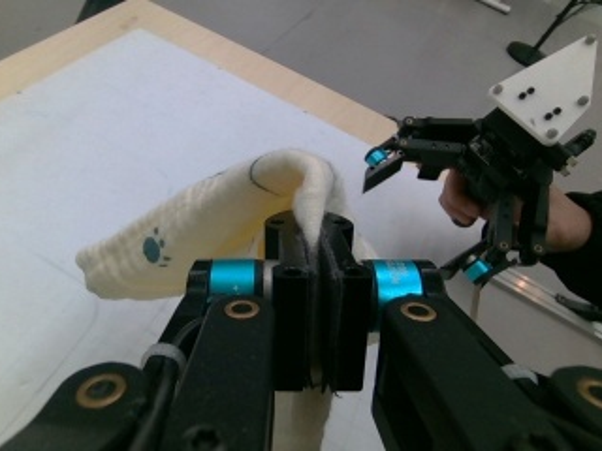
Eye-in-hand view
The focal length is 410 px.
How far is the spot at 567,91 from me, looking through this camera? 28.5 centimeters
How far away from the viewer does the spot at 46,303 sit? 28.3 centimeters
In this picture, how far from the camera is the spot at 401,403? 7.1 centimeters
Please report the distance between the lens and the spot at 264,288. 8.3 centimeters
Find the depth of the spot at 572,380. 6.0 centimeters
Estimate how far from the lens the spot at 514,397 is. 5.5 centimeters
Estimate how far from the lens the spot at 10,258 is. 29.4 centimeters
